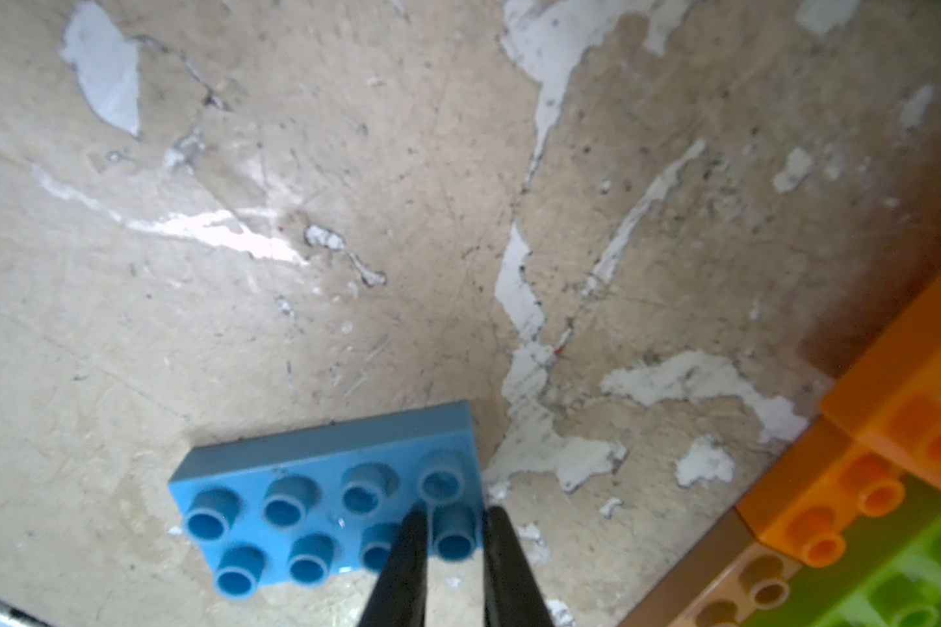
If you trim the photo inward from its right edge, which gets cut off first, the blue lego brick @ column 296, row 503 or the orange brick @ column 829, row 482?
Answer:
the orange brick
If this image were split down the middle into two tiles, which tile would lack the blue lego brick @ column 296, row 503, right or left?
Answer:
right
